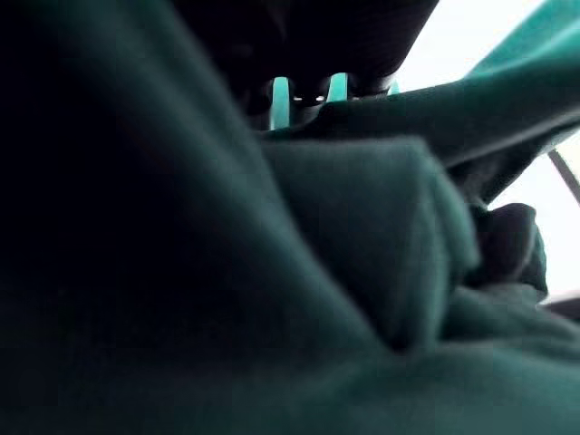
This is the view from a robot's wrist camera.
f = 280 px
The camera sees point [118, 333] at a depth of 2.2 inches.
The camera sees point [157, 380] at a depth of 2.2 inches.
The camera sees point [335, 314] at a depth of 2.7 inches.
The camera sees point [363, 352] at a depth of 2.6 inches.
